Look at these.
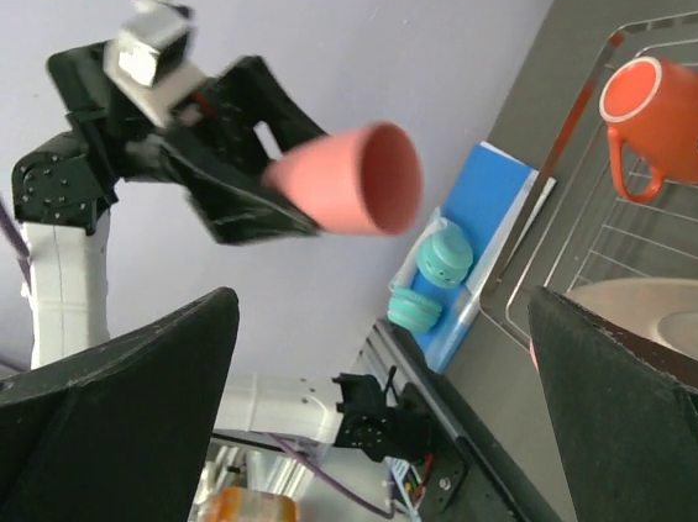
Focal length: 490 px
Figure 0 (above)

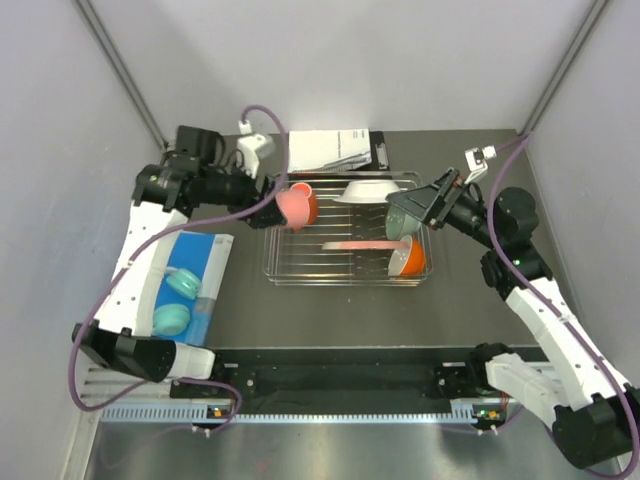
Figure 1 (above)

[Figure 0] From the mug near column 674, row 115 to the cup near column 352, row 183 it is ten inches.
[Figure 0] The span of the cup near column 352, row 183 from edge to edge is four inches.
